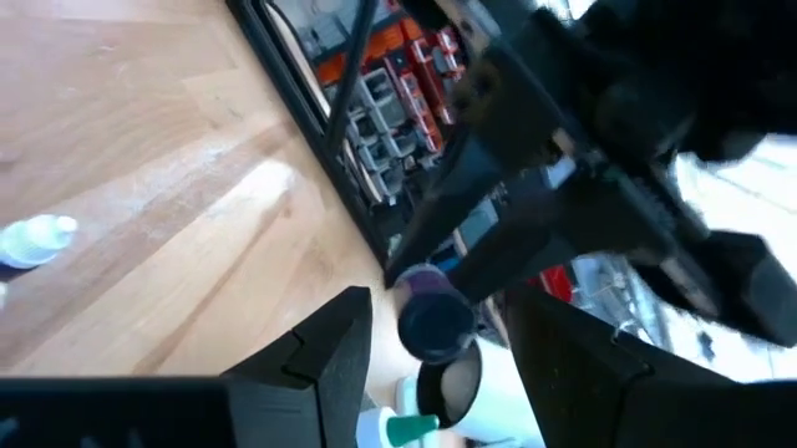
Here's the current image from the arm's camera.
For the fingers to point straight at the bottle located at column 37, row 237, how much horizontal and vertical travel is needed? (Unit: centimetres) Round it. 14 to the left / 0 up
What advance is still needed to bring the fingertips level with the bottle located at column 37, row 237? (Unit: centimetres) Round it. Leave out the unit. 4
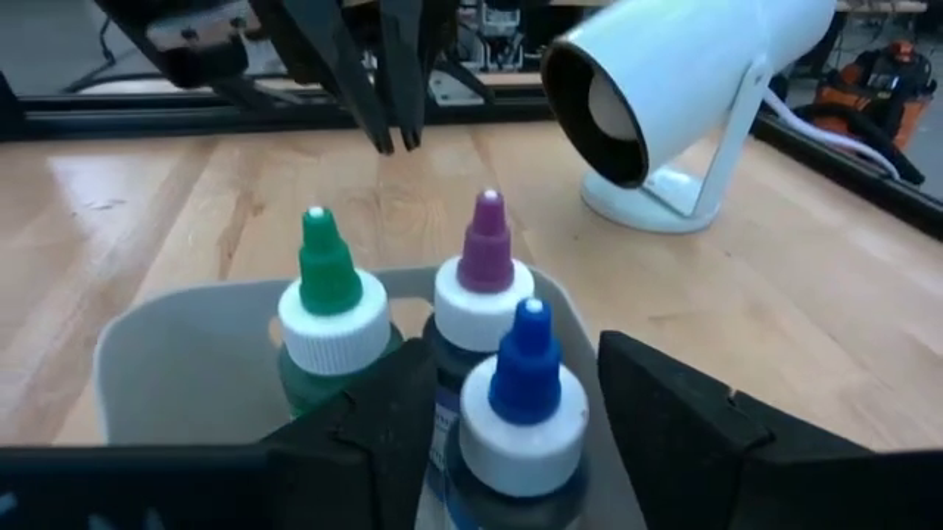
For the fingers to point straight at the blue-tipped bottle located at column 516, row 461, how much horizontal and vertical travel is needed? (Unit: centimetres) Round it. 0 to the left / 1 down
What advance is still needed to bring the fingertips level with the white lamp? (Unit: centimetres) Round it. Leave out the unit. 19
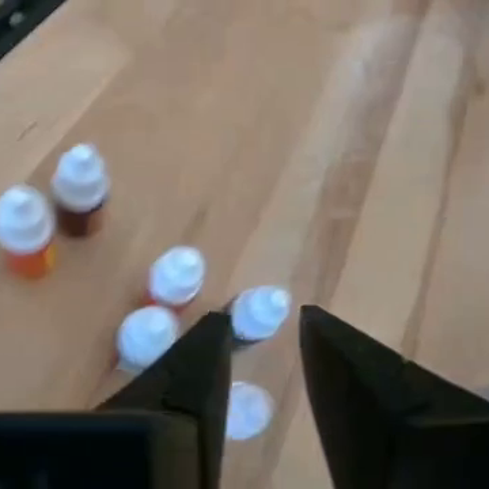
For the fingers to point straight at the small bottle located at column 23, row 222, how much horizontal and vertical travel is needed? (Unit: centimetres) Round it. 7 to the left / 2 up
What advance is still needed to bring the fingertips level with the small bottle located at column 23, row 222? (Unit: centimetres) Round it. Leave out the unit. 3
